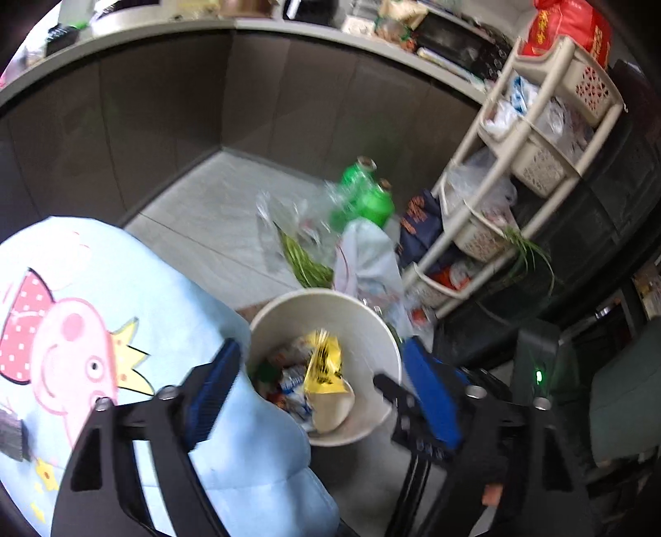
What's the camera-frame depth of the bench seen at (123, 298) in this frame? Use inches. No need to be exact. around 6 in
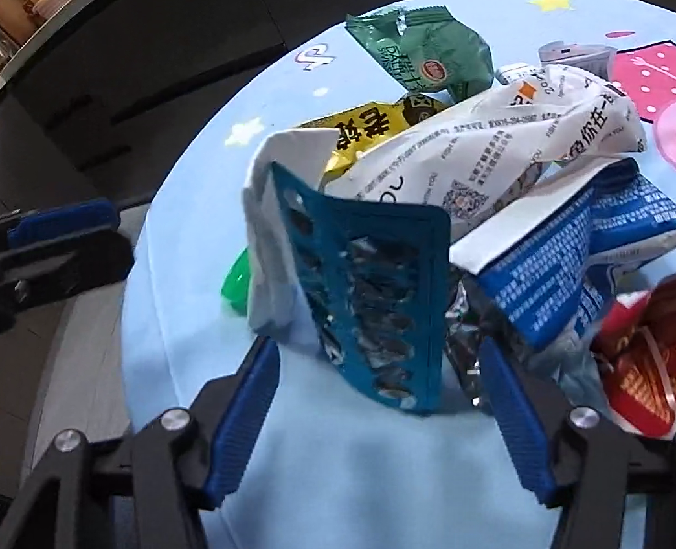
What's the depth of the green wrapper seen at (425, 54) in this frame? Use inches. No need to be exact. around 7 in
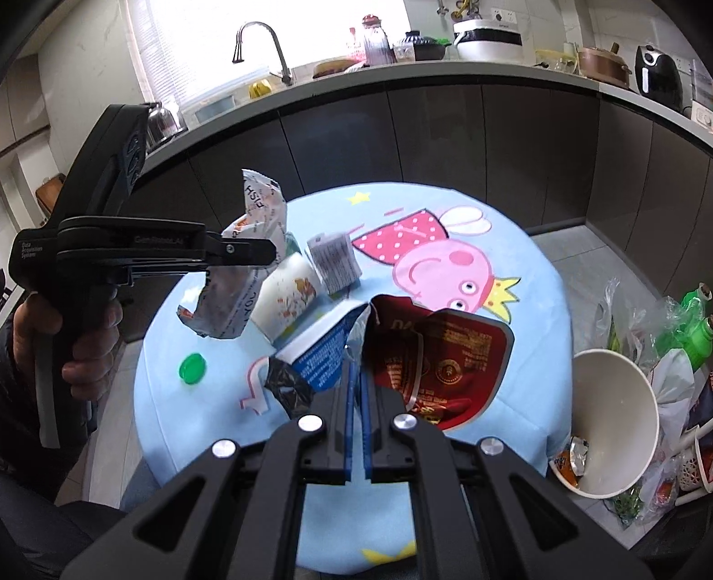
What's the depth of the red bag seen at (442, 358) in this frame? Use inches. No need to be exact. around 5 in
